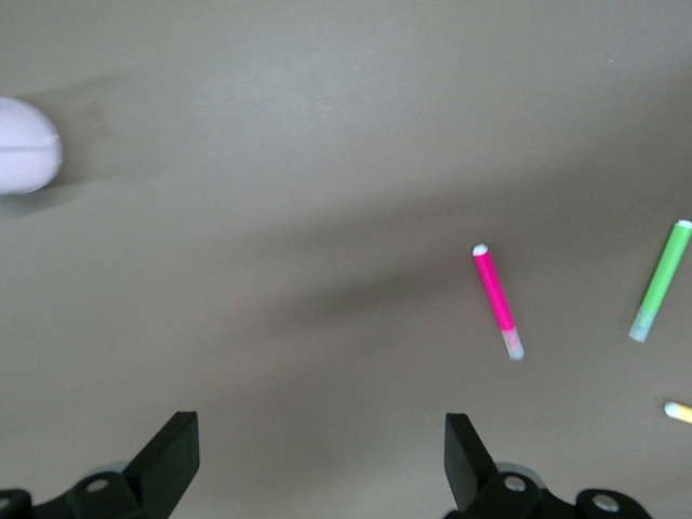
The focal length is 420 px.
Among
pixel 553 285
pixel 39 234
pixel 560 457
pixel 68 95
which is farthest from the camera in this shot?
pixel 560 457

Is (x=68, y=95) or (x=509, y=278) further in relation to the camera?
(x=509, y=278)

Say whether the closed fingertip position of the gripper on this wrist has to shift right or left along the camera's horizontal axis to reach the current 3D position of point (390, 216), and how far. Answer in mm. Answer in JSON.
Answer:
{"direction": "right", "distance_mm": 51}

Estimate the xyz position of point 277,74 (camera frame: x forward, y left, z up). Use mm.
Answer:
(363, 63, 166)

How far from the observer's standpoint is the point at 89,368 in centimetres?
43.5

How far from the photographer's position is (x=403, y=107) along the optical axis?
37.8cm

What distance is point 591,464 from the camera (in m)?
0.51

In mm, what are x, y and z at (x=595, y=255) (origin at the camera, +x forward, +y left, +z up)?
(434, -256, 9)

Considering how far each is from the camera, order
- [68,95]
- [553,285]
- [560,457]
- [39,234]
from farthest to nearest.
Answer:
1. [560,457]
2. [553,285]
3. [39,234]
4. [68,95]

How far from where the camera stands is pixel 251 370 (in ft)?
1.47

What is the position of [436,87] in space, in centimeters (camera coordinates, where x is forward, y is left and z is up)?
(37.5, -7.8, 15.9)

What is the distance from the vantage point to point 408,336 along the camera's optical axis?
448mm

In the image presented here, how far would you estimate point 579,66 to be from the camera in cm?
37.6

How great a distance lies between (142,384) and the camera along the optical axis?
444mm

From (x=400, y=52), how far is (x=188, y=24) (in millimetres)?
181

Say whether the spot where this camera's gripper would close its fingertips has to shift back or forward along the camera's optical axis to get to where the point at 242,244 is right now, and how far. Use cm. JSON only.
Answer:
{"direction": "forward", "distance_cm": 24.2}

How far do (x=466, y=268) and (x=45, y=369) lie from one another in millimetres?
448

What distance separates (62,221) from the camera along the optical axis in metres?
0.39

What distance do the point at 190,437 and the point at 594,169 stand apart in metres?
0.42

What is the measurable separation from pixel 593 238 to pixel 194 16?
429 mm

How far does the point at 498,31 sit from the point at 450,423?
354 mm

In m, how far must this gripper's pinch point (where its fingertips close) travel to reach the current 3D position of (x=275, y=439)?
0.35

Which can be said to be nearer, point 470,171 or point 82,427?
point 470,171

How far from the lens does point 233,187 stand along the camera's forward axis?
1.278 ft

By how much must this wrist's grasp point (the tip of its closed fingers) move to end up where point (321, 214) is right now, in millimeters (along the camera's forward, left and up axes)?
(238, 16, 110)

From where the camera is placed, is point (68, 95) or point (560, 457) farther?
point (560, 457)

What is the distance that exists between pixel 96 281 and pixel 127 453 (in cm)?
20.4
